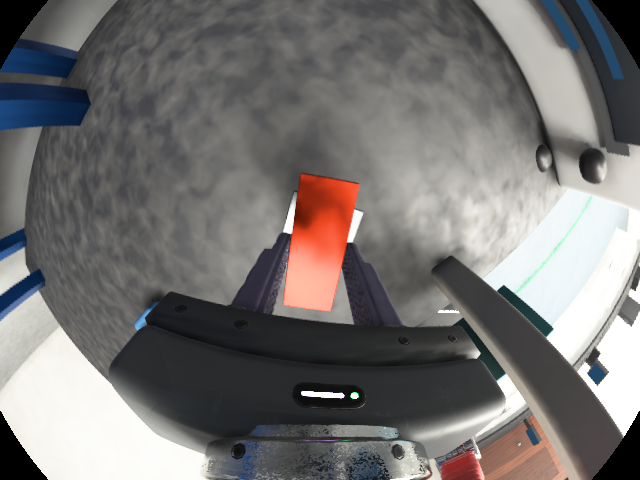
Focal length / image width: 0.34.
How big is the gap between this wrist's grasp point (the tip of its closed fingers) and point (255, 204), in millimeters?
133

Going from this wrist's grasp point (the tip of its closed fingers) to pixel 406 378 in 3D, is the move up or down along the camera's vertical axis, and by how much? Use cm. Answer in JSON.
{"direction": "down", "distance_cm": 3.3}

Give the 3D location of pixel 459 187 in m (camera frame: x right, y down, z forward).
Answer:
(0.216, -0.081, 0.284)

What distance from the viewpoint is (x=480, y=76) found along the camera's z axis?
21.8cm

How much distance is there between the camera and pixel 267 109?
0.25 meters

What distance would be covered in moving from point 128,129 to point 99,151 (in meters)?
0.10

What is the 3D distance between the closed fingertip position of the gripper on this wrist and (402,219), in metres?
0.16

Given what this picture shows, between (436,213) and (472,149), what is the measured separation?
0.12 metres

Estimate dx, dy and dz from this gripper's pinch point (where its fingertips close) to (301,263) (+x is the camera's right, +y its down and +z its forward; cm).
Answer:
(-1.4, 1.3, -1.0)

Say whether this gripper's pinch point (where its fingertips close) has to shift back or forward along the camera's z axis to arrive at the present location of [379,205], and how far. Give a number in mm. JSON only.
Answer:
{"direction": "forward", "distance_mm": 86}

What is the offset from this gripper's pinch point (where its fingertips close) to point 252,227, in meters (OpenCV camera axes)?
(-0.094, -0.026, 0.094)

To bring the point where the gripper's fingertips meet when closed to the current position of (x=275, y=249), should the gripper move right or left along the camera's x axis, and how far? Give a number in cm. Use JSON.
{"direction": "left", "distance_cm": 3.0}

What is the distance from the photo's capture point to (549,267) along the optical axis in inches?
51.37

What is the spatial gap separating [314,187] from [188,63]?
0.30 meters

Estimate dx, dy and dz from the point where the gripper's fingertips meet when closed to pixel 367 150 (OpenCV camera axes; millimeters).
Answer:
(66, -127, 61)

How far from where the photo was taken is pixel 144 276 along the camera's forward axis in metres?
0.33

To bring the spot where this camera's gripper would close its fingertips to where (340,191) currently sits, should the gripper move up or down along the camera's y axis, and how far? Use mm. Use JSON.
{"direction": "up", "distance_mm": 49}

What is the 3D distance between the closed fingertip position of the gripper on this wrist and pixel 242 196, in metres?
0.15

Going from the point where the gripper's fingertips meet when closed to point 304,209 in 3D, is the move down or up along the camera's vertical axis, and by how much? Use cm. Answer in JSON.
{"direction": "up", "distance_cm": 3.4}

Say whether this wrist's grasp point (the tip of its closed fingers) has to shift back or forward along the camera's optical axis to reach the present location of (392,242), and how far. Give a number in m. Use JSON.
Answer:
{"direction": "forward", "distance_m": 0.104}
